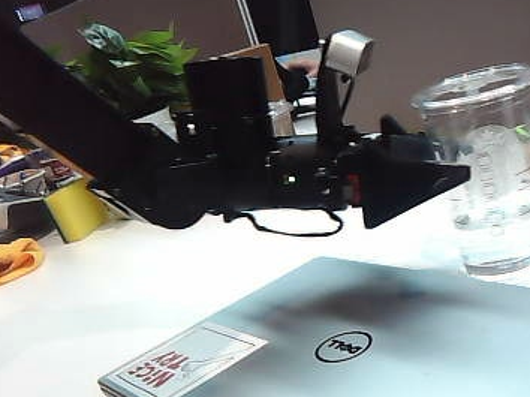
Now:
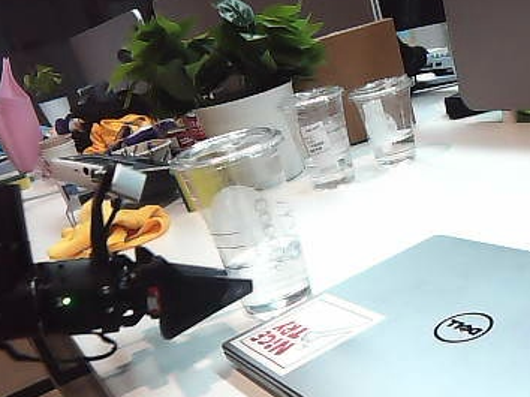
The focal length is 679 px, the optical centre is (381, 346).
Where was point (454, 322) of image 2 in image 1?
[334, 342]
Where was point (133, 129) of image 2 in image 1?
[4, 160]
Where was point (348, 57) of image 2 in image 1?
hidden
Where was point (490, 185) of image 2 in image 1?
hidden
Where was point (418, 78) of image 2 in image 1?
[300, 102]
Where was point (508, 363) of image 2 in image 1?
[385, 379]
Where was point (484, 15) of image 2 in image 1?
hidden
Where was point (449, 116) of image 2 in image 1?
hidden
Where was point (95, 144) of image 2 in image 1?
out of view
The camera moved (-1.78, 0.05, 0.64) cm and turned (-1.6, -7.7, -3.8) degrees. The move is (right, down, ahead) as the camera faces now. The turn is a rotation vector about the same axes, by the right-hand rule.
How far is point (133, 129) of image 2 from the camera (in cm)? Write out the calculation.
Same point in image 1: (4, 160)
Lens distortion: small
Corrected for the turn = (4, 160) rotated by (1.6, 7.7, 3.8) degrees = (126, 131)
Disparity in x = 126 - 133 = -7 px, too small to triangulate
Estimated depth ≈ 145.8 cm
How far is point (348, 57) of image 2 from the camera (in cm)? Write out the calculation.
Same point in image 1: hidden, so can't triangulate
Estimated depth ≈ 107.2 cm
